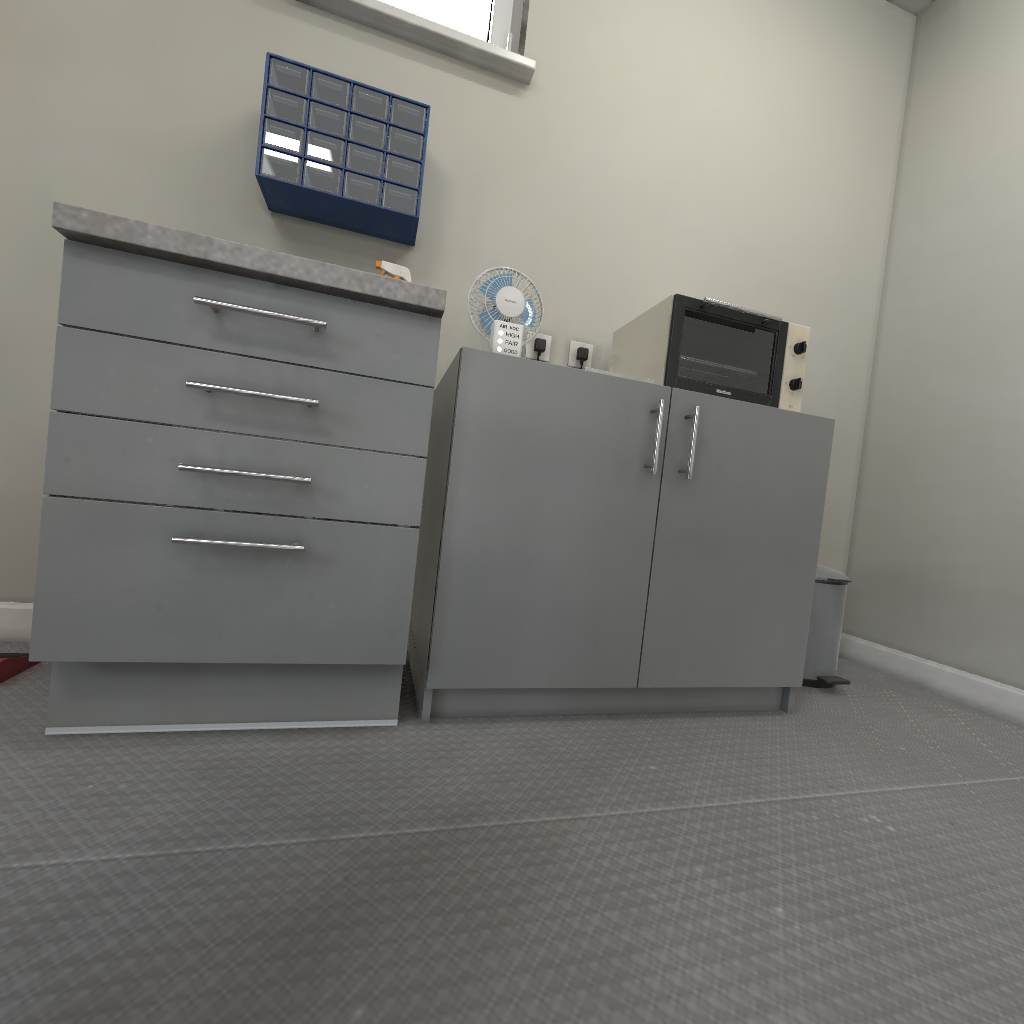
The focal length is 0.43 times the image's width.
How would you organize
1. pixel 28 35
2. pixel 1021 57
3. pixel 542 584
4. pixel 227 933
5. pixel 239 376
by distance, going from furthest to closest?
1. pixel 1021 57
2. pixel 28 35
3. pixel 542 584
4. pixel 239 376
5. pixel 227 933

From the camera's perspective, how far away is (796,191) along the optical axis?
180.4 cm

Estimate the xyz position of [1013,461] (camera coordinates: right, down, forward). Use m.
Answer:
(1.563, -0.157, 1.487)

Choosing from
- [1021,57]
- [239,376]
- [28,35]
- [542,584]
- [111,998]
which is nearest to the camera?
[111,998]

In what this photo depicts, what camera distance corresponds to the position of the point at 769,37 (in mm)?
1736

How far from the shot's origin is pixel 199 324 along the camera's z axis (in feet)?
2.651

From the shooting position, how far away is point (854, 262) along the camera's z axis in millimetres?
1898

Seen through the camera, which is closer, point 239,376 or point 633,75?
point 239,376

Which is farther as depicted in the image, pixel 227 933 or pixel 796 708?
pixel 796 708

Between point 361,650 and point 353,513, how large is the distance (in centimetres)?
26.2

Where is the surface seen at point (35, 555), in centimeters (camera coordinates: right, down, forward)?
(-122.2, 11.2, 122.4)

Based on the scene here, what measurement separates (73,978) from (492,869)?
433 mm

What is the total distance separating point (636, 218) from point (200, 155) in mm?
1308

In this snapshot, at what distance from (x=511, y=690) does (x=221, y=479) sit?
737 millimetres

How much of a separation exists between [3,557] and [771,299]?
2.512 metres

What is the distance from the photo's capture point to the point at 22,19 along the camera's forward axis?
1160 millimetres

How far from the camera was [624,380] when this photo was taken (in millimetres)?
1084

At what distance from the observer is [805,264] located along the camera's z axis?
72.18 inches

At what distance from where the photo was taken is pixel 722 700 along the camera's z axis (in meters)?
1.261

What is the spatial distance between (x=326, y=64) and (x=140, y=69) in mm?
466

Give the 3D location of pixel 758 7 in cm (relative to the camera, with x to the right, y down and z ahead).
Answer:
(88.7, -181.5, 171.7)

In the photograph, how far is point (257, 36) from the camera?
4.255ft

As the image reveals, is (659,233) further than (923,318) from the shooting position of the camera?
No
